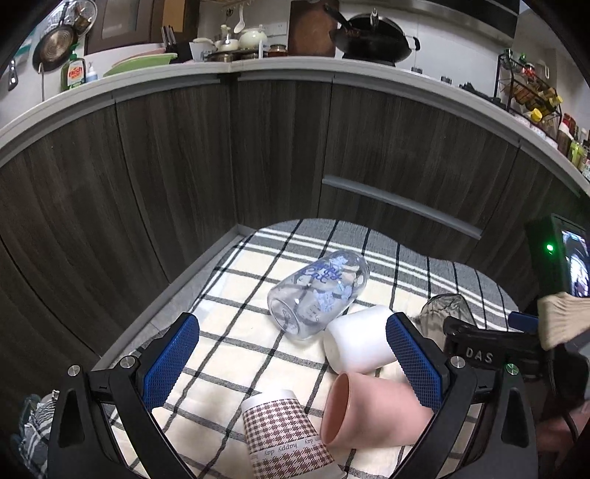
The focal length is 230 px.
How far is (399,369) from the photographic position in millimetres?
220

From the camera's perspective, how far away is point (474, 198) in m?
0.514

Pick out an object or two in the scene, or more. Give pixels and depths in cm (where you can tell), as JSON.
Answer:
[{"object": "houndstooth paper cup", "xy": [285, 438], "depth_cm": 12.2}, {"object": "clear jar", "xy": [320, 295]}]

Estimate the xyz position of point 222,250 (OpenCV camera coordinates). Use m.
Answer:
(-0.326, 0.003, 1.019)

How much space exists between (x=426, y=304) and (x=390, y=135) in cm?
51.0

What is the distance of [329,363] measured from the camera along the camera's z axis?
22.8 centimetres

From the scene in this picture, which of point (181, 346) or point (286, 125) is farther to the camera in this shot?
point (286, 125)

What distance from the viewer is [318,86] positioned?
1.778 ft

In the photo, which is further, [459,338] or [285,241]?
[285,241]

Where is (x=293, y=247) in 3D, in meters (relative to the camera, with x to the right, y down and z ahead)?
(0.002, -0.004, 0.370)

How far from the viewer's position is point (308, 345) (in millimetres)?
244

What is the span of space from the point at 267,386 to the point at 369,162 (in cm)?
64.5

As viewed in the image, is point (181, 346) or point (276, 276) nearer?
point (181, 346)

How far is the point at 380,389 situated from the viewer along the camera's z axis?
0.147 meters

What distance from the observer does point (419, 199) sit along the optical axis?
2.030ft

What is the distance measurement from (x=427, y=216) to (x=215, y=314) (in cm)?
66.9

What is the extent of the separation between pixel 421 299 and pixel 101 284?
0.762m

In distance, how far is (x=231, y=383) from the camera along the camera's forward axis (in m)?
0.203
